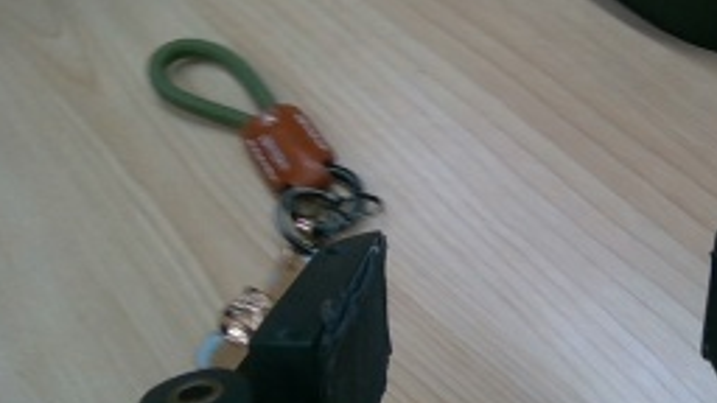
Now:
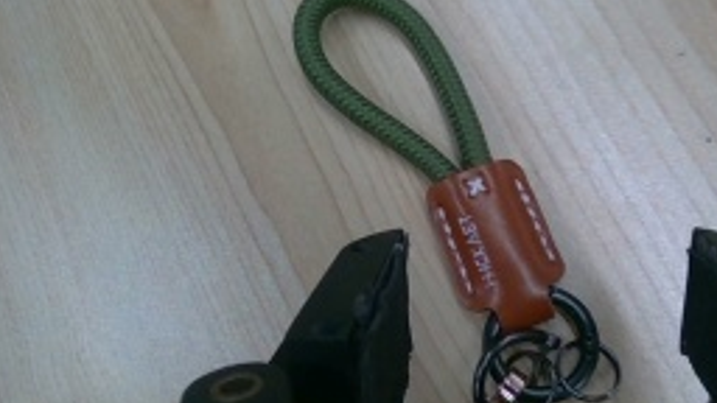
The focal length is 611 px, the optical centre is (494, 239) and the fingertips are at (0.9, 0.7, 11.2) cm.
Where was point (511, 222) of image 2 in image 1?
[293, 133]
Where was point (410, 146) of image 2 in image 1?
[230, 115]
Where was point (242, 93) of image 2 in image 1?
[119, 122]
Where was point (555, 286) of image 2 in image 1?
[331, 165]
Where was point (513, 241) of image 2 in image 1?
[296, 143]
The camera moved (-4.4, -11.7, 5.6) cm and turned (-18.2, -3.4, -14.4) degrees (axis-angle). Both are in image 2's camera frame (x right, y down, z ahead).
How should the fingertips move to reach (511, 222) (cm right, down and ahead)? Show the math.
Same point in image 1: (293, 133)
Lens distortion: small
Corrected for the turn = (293, 133) rotated by (18.2, 3.4, 14.4) degrees = (372, -131)
Disparity in y = -131 - 222 = -353 px
Pixels from centre = -131 - 239 = -370 px
Depth = (focal length * move down - pixels from centre * move ahead) / disparity = (611 * (-11.7) - (-370) * 5.6) / (-353) = (-7148.7 - (-2072)) / (-353) = -5076.7 / (-353) = 14.4 cm
Right of the camera = (x - centre x) * depth / focal length = (511 - 494) * 14.4 / 611 = 0.4 cm
Down from the camera = (y - centre y) * depth / focal length = (222 - 239) * 14.4 / 611 = -0.4 cm
From the fingertips = (right, down, depth) - fingertips = (0.4, -0.4, 14.4) - (0.9, 0.7, 11.2) = (-0.5, -1.1, 3.2) cm
Would closing now pinch that exact spot? no
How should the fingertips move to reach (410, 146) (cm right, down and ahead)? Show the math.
Same point in image 1: (230, 115)
Lens distortion: small
Corrected for the turn = (230, 115) rotated by (18.2, 3.4, 14.4) degrees = (307, -170)
Disparity in y = -170 - 146 = -316 px
Pixels from centre = -170 - 239 = -409 px
Depth = (focal length * move down - pixels from centre * move ahead) / disparity = (611 * (-11.7) - (-409) * 5.6) / (-316) = (-7148.7 - (-2290.4)) / (-316) = -4858.3 / (-316) = 15.4 cm
Right of the camera = (x - centre x) * depth / focal length = (410 - 494) * 15.4 / 611 = -2.1 cm
Down from the camera = (y - centre y) * depth / focal length = (146 - 239) * 15.4 / 611 = -2.3 cm
From the fingertips = (right, down, depth) - fingertips = (-2.1, -2.3, 15.4) - (0.9, 0.7, 11.2) = (-3.0, -3.0, 4.2) cm
Would closing now pinch that exact spot? no
